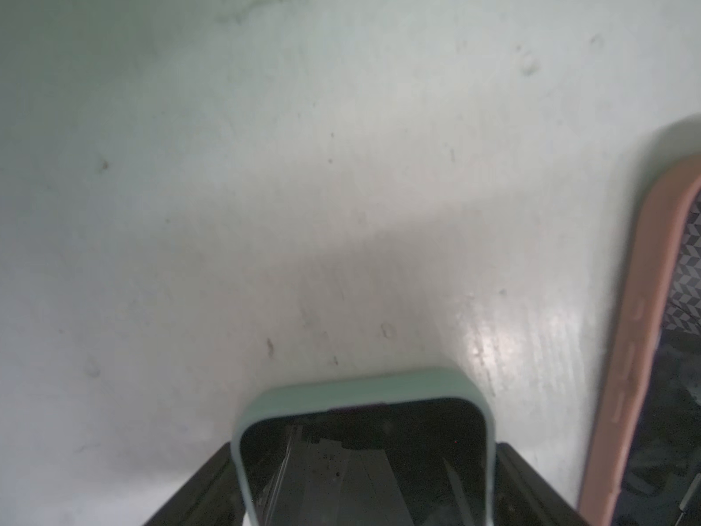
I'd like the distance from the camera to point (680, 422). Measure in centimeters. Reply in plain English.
From where the picture was taken, point (680, 422) is about 8.8 centimeters away.
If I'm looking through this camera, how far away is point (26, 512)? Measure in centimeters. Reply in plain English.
The camera sees point (26, 512) at a depth of 9.4 centimeters.
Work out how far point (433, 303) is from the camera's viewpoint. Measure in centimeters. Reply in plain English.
In camera coordinates, point (433, 303) has a depth of 8.2 centimeters.
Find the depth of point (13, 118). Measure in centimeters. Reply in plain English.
In camera coordinates, point (13, 118) has a depth of 6.8 centimeters.
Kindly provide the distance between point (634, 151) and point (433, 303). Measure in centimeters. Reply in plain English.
Between point (634, 151) and point (433, 303), the distance is 5.8 centimeters.
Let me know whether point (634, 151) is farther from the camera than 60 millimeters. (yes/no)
yes
